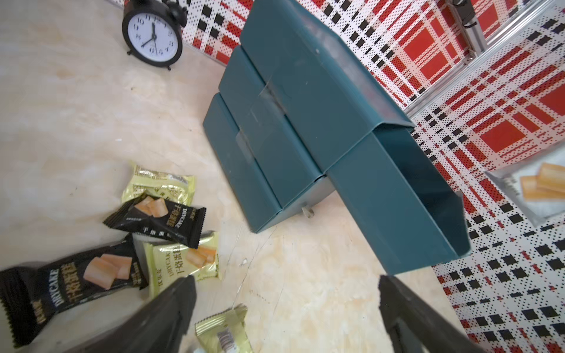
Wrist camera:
approach-axis distance from the gripper tips to the yellow packet (cm) = 5
lateral gap from the jaws to the yellow packet (cm; positive means right) = -6
